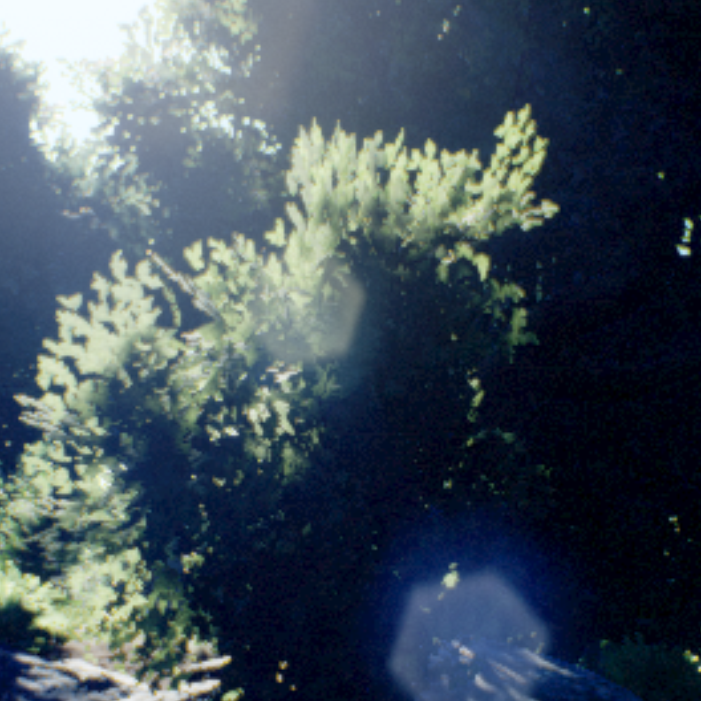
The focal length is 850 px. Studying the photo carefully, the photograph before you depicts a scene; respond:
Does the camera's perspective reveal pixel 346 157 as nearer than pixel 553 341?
Yes

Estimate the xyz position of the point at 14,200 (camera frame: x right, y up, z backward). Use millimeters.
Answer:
(-13645, 5832, -36061)

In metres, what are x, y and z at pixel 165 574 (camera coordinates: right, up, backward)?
(-1.03, -1.28, -4.68)

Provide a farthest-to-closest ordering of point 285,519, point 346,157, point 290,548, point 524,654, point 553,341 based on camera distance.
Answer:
1. point 553,341
2. point 524,654
3. point 285,519
4. point 346,157
5. point 290,548

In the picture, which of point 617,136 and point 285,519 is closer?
point 285,519

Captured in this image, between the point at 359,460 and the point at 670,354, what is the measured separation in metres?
25.6

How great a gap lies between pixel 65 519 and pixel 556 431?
98.6 feet

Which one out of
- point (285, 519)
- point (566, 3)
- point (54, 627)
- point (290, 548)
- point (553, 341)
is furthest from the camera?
point (553, 341)

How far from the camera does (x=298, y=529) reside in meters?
4.58

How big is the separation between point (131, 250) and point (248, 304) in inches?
974

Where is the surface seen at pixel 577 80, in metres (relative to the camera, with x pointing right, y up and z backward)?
(6.37, 7.34, -24.69)

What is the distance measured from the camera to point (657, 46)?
22763 mm

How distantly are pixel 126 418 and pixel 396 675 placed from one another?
1985mm

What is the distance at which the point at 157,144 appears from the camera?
103 ft

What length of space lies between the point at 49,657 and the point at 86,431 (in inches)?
266

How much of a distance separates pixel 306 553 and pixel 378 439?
886 millimetres

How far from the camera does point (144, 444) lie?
4.46 metres

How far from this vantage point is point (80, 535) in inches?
162

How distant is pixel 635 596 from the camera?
118 feet

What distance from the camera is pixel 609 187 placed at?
938 inches

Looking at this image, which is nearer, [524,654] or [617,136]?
[524,654]

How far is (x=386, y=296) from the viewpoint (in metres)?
4.29

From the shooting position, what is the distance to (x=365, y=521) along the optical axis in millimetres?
4207
